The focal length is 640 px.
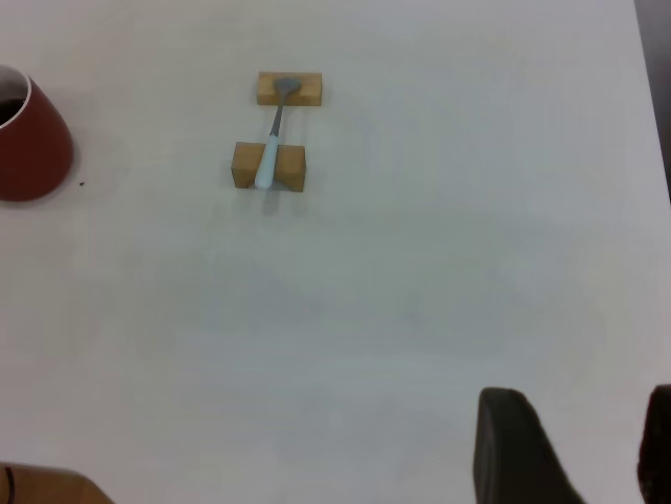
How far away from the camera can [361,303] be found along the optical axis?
522 millimetres

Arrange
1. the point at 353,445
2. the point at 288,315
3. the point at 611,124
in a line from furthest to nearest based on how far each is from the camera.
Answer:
the point at 611,124, the point at 288,315, the point at 353,445

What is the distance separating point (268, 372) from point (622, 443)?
26.4 cm

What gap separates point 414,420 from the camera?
47.5 centimetres

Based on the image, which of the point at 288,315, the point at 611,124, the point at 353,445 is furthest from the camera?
the point at 611,124

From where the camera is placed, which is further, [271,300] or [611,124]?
[611,124]

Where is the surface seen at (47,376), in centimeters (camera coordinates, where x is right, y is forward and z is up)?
(-21.7, 49.5, -9.1)

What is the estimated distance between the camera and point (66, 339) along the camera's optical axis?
1.672ft

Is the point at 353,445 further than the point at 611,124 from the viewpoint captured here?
No

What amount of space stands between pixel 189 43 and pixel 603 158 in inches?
16.88

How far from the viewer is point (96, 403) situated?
0.48 meters

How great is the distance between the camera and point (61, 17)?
69.4 centimetres

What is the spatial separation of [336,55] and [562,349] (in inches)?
14.53

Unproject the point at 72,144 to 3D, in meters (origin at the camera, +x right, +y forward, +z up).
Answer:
(-0.242, 0.606, 0.107)

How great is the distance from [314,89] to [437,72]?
13.0cm

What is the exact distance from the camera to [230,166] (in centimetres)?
59.3

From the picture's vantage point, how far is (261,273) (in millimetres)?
537

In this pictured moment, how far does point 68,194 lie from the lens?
57.9 cm

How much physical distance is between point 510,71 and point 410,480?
0.42 m

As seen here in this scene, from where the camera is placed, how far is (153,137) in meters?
0.61

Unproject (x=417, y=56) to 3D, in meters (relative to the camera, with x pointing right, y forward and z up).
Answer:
(0.090, 0.662, 0.208)

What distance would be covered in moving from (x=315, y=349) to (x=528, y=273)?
7.48 inches
